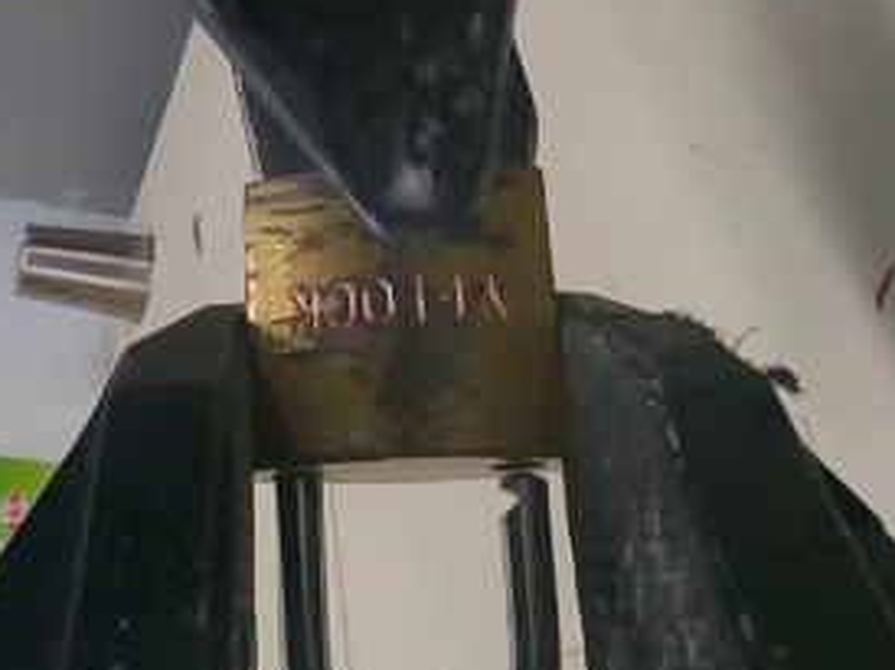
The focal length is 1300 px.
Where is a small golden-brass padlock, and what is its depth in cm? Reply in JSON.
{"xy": [396, 354], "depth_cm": 9.2}
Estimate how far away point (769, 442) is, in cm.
7.3
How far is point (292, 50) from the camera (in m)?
0.08
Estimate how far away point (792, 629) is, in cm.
6.2
